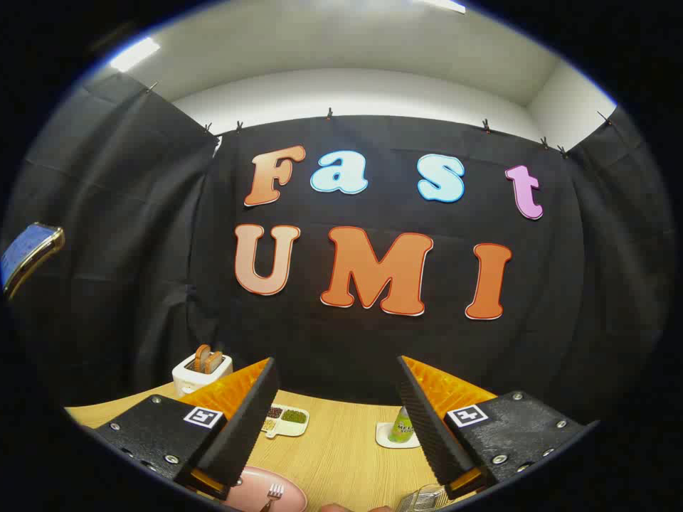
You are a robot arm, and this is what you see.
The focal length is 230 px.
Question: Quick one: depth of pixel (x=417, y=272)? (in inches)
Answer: 29.2 inches

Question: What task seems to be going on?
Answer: The gripper seems to be about to handle food or tableware on a table, though the exact task isn't clear.

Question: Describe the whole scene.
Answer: A wide-angle view shows two black and orange gripper jaws over a light wooden table. On the table are a white toaster with bread, a divided dish of small foods, a green bottle on a white tray, and a pink plate with a fork. Behind it, black curtains carry large colourful letters spelling "Fast UMI".

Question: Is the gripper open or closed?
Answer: The gripper is open, with a wide gap between its jaws.

